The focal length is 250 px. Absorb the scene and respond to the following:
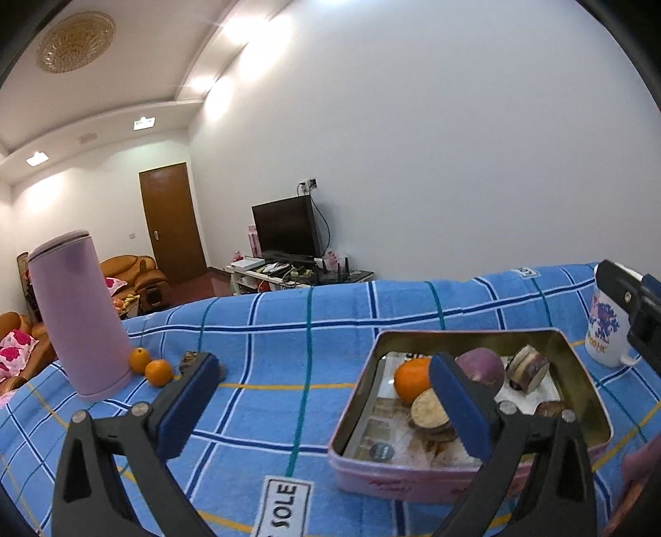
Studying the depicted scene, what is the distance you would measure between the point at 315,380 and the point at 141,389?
0.24 m

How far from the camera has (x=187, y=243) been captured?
12.964ft

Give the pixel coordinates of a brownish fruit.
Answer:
(190, 362)

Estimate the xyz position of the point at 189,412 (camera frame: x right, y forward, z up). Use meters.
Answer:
(-0.049, 0.075, -0.048)

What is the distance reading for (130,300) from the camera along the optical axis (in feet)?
5.88

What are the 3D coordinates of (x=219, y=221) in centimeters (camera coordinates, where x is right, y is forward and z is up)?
(-146.5, 329.9, 87.1)

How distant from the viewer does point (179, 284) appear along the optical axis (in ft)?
12.60

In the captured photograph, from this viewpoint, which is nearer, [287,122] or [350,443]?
[350,443]

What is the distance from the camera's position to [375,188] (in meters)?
1.39

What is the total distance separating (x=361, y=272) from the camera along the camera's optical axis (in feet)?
5.44

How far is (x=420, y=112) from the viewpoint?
39.75 inches

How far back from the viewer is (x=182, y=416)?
0.228ft

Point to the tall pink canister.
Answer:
[79,314]

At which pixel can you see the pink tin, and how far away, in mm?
(413, 479), 103 mm

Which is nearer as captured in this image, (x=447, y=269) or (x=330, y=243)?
(x=447, y=269)

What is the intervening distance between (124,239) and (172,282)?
1.17 metres

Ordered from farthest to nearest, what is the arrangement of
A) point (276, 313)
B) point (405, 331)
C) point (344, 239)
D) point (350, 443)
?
point (344, 239) > point (276, 313) > point (405, 331) > point (350, 443)

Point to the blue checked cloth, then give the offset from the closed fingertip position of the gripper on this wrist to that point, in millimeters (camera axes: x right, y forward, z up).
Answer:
(289,331), offset (-40, 173, -24)

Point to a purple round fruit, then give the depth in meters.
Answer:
(483, 364), 0.162 meters

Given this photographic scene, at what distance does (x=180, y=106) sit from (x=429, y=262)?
12.950 ft

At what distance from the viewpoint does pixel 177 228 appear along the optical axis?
149.09 inches

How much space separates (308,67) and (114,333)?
1983mm
